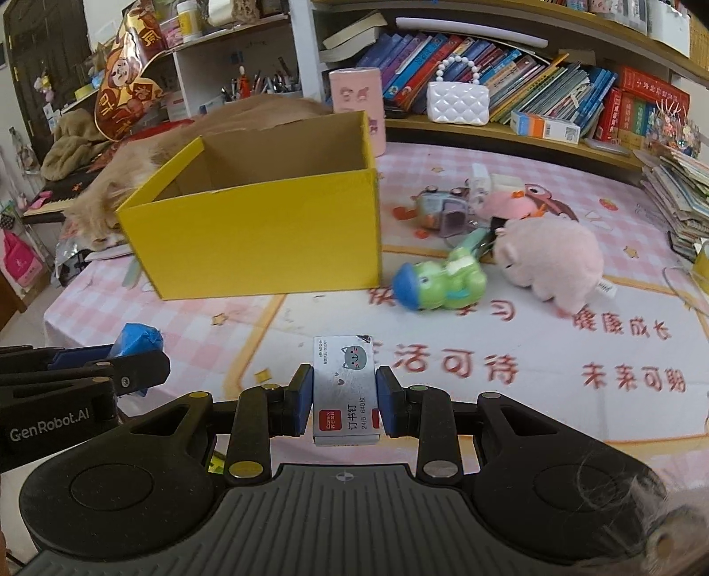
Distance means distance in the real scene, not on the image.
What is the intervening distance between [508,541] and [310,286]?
0.282 m

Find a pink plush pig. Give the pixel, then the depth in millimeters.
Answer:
(550, 262), 239 millimeters

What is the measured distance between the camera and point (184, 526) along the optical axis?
0.039 m

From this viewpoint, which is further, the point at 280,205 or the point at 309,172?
the point at 309,172

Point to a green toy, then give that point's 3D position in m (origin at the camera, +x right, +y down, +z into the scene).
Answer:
(438,283), at (0.077, -0.009, 0.259)

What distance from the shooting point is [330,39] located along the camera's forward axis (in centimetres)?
54.6

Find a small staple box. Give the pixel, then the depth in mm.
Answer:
(346,390), 130 mm

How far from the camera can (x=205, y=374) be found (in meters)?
0.256

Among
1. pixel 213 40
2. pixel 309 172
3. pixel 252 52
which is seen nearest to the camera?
pixel 309 172

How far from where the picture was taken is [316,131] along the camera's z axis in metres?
0.398

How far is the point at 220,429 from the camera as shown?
0.084 m

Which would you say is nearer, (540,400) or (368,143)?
(540,400)

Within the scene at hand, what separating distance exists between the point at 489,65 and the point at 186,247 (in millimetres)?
646

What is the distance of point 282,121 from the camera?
497 millimetres

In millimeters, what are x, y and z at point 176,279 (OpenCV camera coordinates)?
(-168, -15, 307)

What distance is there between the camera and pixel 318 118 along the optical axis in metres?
0.387

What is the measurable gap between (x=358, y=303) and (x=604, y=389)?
23.3 cm

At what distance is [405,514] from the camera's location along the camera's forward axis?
0.045 meters

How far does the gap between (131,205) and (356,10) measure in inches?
26.40

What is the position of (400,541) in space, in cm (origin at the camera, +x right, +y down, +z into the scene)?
(0.9, 3.7, 3.9)
